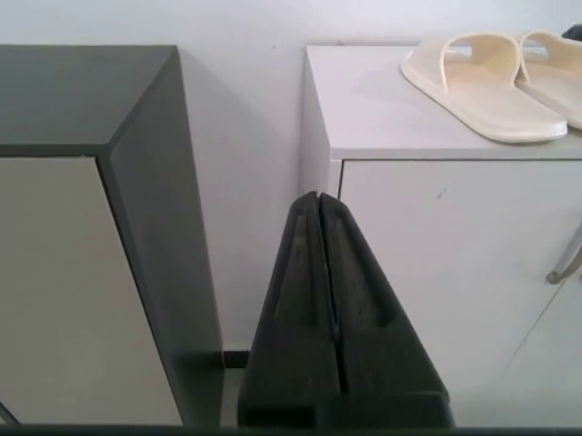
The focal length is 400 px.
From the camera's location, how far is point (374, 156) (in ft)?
1.10

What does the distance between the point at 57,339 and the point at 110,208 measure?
208 millimetres

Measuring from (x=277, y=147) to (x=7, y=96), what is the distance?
352 millimetres

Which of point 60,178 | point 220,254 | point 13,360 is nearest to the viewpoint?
point 60,178

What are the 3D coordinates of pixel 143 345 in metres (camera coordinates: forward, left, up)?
(0.465, 0.175, -0.152)

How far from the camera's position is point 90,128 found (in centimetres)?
34.6

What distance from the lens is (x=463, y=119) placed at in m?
0.35

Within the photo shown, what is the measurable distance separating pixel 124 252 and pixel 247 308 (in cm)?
48.0

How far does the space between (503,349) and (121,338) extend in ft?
1.57

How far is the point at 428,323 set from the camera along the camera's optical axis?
465 millimetres

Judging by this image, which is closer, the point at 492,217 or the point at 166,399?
the point at 492,217

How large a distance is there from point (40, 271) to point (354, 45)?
46.6 centimetres

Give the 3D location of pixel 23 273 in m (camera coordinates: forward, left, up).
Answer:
(0.392, 0.270, -0.056)

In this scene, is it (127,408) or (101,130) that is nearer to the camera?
(101,130)

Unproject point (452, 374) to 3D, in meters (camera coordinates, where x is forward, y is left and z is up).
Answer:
(0.543, -0.224, -0.217)

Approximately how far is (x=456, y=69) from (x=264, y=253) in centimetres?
46.0

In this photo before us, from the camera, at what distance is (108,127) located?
352 mm

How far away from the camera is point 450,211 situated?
14.57 inches

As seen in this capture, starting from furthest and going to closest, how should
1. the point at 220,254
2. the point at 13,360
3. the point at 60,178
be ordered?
1. the point at 220,254
2. the point at 13,360
3. the point at 60,178

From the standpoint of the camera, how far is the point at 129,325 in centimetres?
44.3

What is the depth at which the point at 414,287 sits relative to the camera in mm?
427

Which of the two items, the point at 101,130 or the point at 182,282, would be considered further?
the point at 182,282

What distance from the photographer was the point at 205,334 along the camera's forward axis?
2.353 ft
